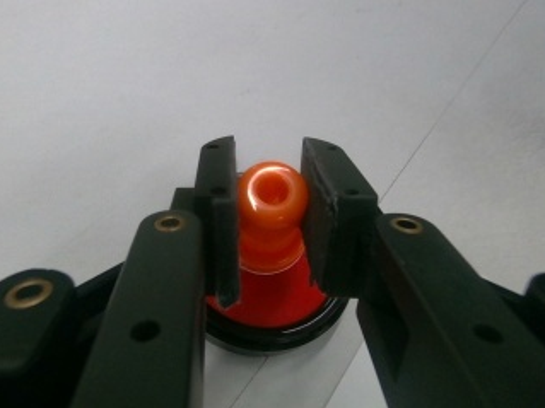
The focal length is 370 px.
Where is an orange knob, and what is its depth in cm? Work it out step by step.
Position in the image: (270, 185)
Edges: (272, 161), (272, 272)
Apparent size = 272 - 161 = 111 px
Actual size ≈ 3.1 cm
Distance from the camera = focal length × actual size / apparent size = 370 × 3.1 / 111 = 10.3 cm
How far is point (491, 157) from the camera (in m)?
0.193
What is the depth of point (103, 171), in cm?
15.3
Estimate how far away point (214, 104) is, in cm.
18.5
